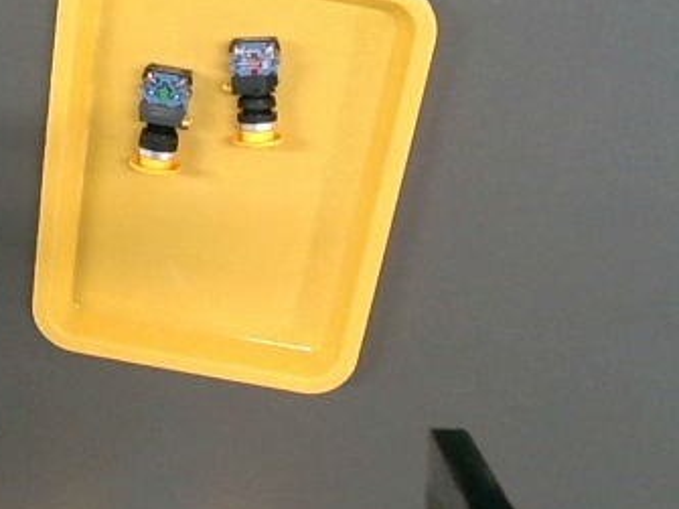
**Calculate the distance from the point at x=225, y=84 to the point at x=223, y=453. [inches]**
I'd say 13.2 in.

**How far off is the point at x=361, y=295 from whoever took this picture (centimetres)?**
Estimated at 63.0 cm.

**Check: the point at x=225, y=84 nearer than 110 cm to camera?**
yes

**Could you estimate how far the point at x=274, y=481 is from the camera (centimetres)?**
Depth: 72.8 cm.

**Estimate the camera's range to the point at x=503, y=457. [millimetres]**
Approximately 728 mm.

